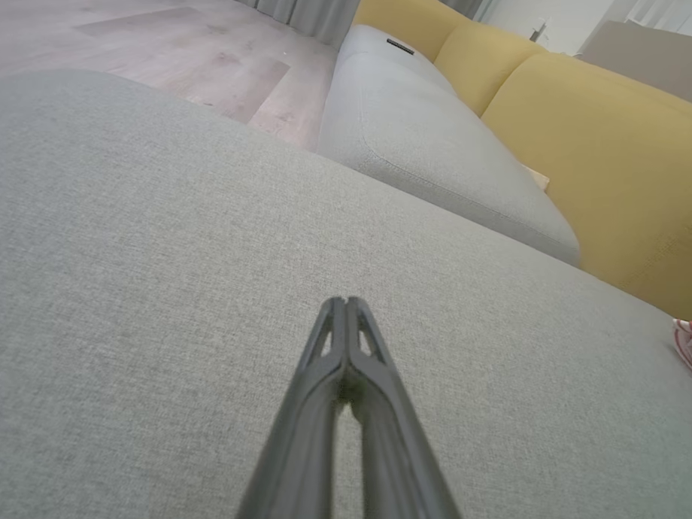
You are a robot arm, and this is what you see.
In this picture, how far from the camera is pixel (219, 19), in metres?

2.401 m

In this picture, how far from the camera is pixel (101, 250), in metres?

0.199 m

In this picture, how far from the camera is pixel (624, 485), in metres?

0.229 m

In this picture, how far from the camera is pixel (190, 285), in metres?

0.204 m

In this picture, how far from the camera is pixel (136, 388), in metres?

0.155 m

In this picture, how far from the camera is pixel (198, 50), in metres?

1.741 m

